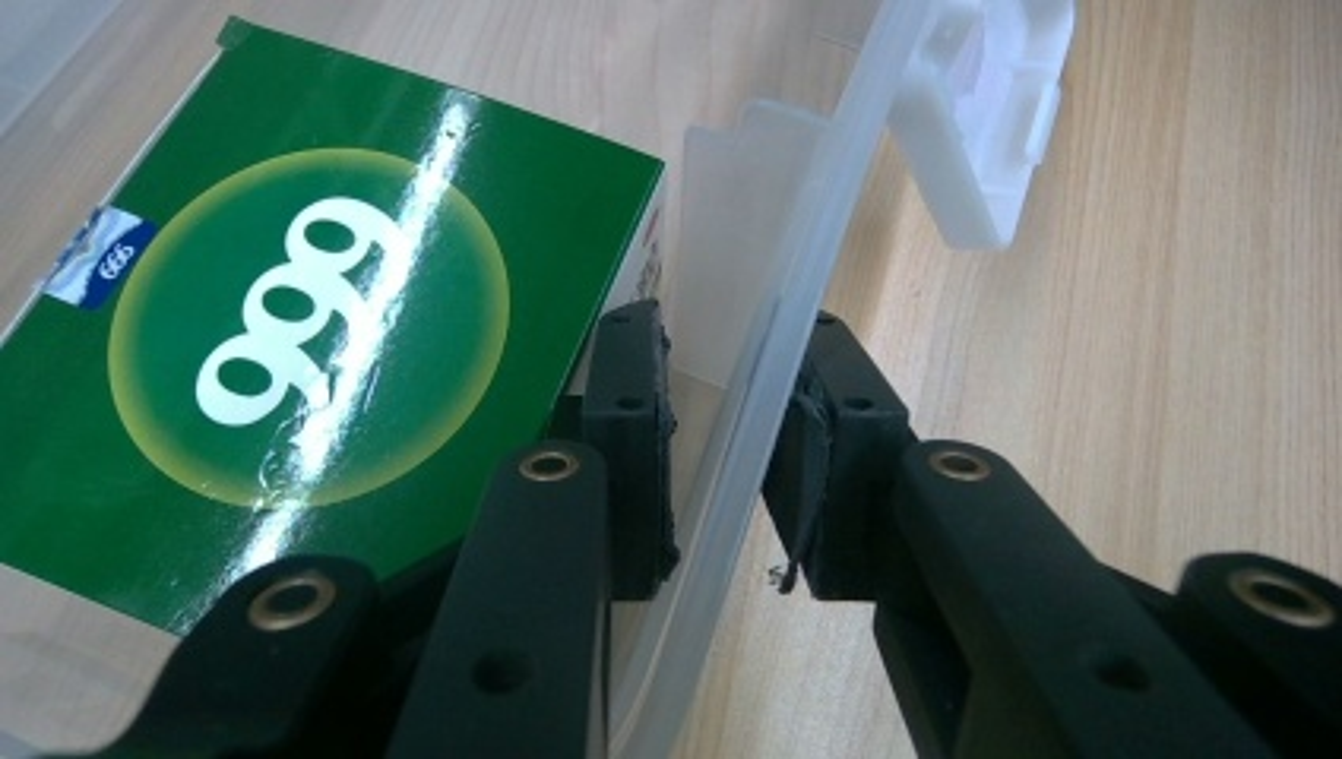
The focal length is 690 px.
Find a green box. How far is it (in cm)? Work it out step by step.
Pixel: (292, 349)
Edges: (119, 609), (480, 97)
Apparent span = √((480 - 119)² + (609 - 97)²) = 626 px
True span ≈ 8.5 cm
Depth = focal length × true span / apparent span = 690 × 8.5 / 626 = 9.4 cm
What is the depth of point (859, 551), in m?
0.09
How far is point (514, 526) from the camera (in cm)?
6.4
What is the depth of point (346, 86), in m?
0.11
